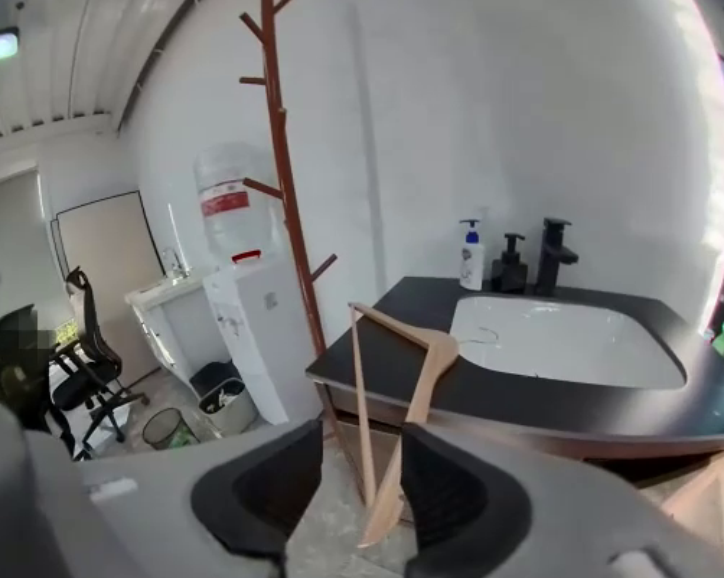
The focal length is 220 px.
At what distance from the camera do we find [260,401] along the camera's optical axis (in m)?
0.934

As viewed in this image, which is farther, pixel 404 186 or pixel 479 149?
pixel 404 186

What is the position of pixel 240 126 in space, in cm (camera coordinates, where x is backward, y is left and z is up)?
(-77.5, 53.0, 73.5)

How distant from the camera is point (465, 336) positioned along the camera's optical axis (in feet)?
1.103

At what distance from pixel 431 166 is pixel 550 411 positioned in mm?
589

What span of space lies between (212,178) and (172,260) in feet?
3.949

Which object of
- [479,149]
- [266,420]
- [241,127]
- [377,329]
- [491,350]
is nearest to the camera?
[491,350]

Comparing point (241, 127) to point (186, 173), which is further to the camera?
point (186, 173)

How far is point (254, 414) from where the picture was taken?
1.016 metres

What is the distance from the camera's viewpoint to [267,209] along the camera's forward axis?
77.7cm

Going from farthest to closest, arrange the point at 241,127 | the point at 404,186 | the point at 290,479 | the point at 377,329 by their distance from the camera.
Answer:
the point at 241,127 → the point at 404,186 → the point at 377,329 → the point at 290,479

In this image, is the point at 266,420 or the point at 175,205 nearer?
the point at 266,420

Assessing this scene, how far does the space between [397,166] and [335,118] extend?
0.269m

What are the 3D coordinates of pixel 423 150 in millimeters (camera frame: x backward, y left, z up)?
(-532, -165, 377)

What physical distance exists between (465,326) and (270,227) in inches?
30.11

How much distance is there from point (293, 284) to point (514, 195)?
2.627ft

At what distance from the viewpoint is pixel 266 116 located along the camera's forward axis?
0.704 meters

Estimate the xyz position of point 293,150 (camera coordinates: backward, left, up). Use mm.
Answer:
(-711, 246, 510)

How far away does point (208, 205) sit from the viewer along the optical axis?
652mm

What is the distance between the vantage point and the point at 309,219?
30.84 inches

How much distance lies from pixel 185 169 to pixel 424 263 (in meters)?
1.533

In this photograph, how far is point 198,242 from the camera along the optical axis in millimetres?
1235

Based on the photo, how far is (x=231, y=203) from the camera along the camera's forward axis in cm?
66.3
